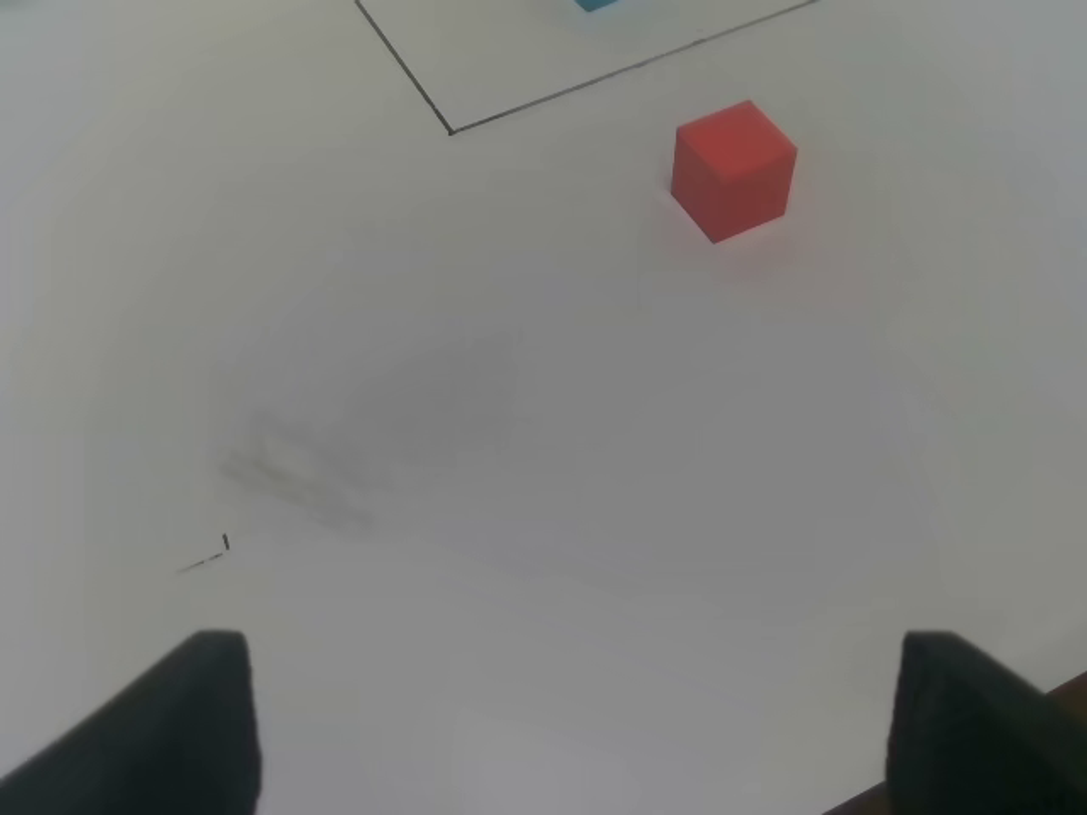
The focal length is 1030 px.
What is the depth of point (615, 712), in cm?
34.5
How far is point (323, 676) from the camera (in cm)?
35.8
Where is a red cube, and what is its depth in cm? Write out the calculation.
Position in the image: (734, 167)
Edge pixels: (673, 194), (793, 146)
Size in the image = sqrt((793 - 673)^2 + (194 - 146)^2) = 129 px
Actual size: about 5.9 cm
Distance from the camera = focal length * actual size / size in the image = 1030 * 5.9 / 129 = 47.1 cm
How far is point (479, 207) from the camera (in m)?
0.491
